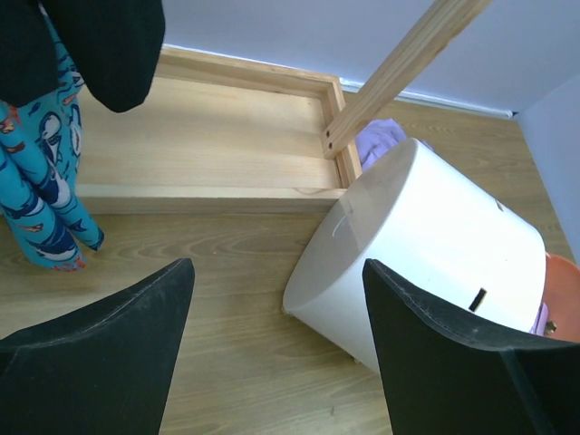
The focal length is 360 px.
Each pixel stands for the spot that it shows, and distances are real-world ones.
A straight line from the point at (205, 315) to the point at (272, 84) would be 39 cm long.
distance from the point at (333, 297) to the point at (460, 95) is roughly 73 cm
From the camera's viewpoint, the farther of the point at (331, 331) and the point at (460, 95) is the point at (460, 95).
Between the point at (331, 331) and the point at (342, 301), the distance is 6 cm.
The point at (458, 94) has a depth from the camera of 83 cm.
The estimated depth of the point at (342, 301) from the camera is 31 cm.
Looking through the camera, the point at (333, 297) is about 32 cm away.
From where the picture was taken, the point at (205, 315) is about 44 cm away.
